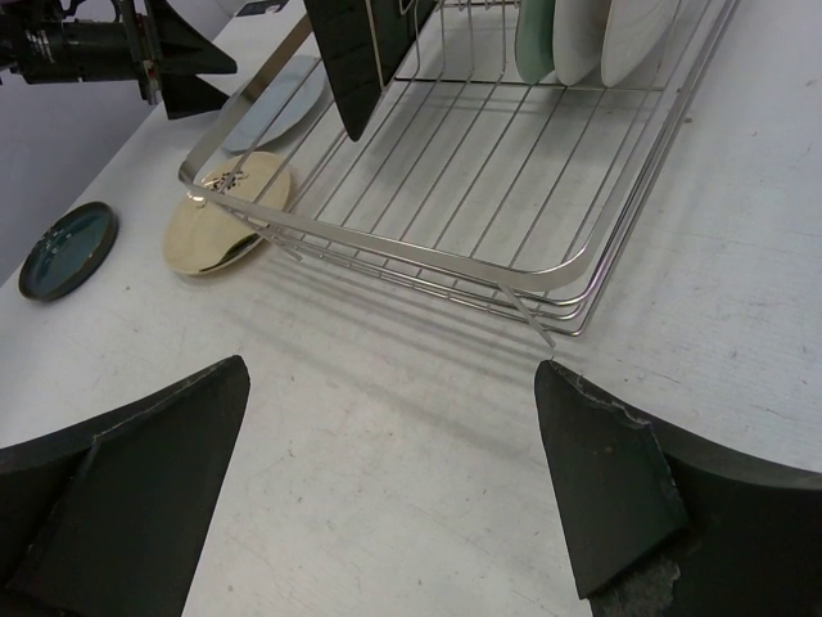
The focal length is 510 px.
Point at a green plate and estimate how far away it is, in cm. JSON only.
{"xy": [534, 25], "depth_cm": 31.5}
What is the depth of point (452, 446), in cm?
29.9
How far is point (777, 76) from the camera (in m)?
0.340
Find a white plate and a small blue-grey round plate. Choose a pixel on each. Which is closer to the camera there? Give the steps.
White plate: pixel (637, 22), depth ≈ 29.3 cm
Small blue-grey round plate: pixel (72, 250), depth ≈ 60.1 cm
Compare the depths: 29.3 < 60.1
Answer: white plate
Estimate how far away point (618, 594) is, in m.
0.094
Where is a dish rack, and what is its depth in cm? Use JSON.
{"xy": [489, 193], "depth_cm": 38.8}
